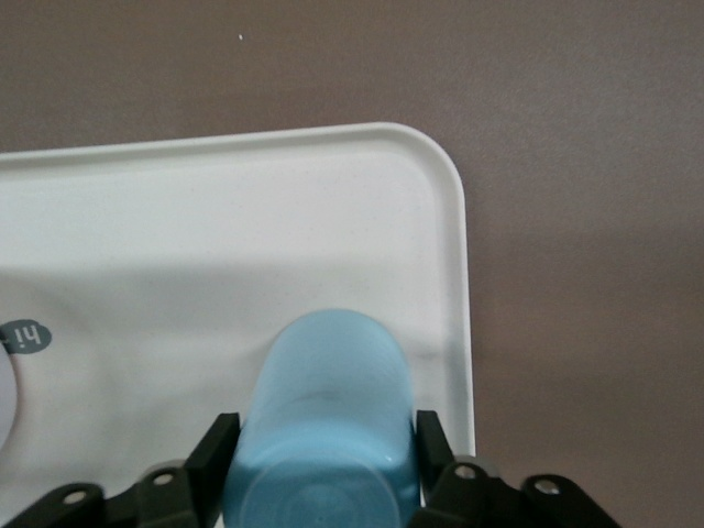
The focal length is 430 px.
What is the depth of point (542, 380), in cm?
19.8
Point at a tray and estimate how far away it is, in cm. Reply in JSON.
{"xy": [165, 257], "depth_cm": 18.7}
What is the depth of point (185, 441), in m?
0.198
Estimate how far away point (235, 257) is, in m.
0.187
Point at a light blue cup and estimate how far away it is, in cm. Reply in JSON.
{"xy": [326, 451], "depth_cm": 11.5}
